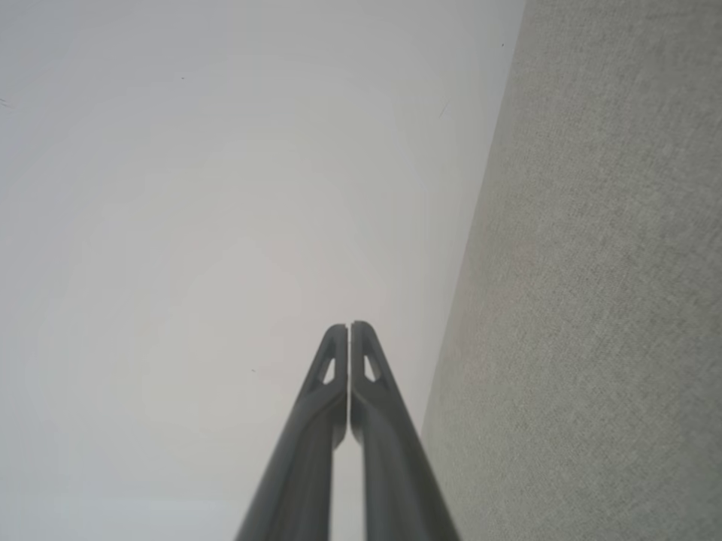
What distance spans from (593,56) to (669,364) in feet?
0.546

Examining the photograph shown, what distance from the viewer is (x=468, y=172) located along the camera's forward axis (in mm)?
542

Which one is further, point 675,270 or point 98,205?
point 98,205

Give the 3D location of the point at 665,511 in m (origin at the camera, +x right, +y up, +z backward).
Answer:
(0.127, -0.100, -0.155)

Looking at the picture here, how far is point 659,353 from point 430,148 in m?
0.418

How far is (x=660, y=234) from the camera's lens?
160 millimetres

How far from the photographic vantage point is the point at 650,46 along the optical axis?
167 mm

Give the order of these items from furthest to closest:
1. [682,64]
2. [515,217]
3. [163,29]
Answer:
[163,29]
[515,217]
[682,64]

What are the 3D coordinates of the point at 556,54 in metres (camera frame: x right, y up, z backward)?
(0.129, 0.143, -0.248)

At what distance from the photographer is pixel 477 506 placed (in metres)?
0.345

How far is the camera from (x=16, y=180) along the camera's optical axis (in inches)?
18.65

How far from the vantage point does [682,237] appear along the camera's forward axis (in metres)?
0.150

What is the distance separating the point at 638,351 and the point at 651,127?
0.099 m

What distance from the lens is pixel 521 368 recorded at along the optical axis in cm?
27.0

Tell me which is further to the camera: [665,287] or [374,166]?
[374,166]

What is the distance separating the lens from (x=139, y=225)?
523 mm

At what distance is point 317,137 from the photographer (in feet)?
1.623

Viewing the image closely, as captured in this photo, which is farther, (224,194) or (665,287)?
(224,194)

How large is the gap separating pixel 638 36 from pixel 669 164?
0.068m

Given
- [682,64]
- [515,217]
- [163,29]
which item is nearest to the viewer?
[682,64]

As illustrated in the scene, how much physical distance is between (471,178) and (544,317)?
13.56 inches

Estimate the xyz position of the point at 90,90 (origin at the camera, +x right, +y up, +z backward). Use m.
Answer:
(-0.344, 0.230, -0.448)

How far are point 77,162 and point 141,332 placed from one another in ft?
0.890
